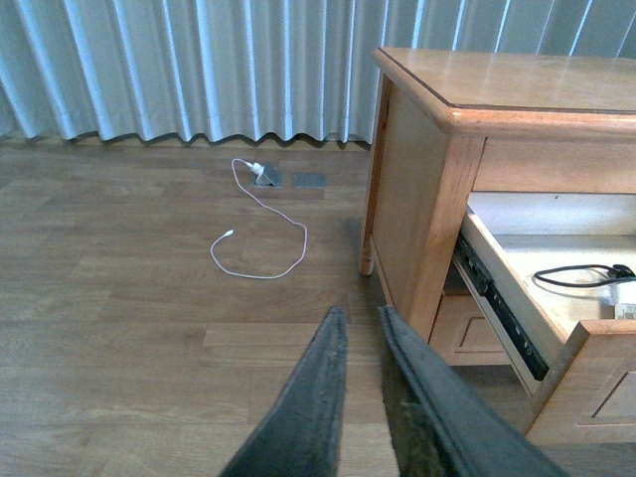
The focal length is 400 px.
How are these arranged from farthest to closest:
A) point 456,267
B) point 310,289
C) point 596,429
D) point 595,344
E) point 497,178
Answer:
point 310,289, point 456,267, point 497,178, point 596,429, point 595,344

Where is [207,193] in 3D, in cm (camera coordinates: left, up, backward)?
(38.7, 17.9, -138.3)

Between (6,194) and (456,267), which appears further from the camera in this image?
(6,194)

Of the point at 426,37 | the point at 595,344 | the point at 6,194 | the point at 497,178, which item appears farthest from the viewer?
the point at 426,37

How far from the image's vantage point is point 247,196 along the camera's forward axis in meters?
1.377

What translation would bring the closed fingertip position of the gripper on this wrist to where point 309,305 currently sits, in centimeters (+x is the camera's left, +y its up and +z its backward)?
(2.8, -11.7, -80.1)

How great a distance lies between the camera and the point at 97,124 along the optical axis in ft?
5.489

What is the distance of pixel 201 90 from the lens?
1.632 m

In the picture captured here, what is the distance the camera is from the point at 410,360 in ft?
0.256

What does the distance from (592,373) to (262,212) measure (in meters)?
1.080

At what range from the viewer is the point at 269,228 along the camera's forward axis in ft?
3.914

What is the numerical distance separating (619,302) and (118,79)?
70.44 inches

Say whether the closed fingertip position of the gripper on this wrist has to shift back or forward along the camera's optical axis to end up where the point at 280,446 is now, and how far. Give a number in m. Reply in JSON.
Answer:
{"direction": "back", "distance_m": 0.039}

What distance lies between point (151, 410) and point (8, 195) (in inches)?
43.21

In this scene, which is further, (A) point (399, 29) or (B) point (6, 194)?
(A) point (399, 29)

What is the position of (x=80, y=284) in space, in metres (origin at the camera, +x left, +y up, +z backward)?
(0.570, -0.097, -0.947)

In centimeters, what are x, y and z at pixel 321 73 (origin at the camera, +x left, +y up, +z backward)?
(-1.5, 71.6, -165.1)

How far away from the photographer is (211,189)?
1416mm

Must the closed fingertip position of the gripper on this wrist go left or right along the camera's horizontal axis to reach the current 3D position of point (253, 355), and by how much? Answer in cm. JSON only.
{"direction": "left", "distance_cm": 13.5}

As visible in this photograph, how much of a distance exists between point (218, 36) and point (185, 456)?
58.35 inches

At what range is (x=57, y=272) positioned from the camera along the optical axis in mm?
984

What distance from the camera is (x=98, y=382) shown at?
2.361 ft

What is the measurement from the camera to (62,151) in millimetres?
1680

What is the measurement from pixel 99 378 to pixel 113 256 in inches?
16.08

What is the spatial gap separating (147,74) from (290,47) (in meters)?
0.589

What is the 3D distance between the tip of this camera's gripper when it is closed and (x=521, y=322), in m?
0.314

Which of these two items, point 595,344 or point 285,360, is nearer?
point 595,344
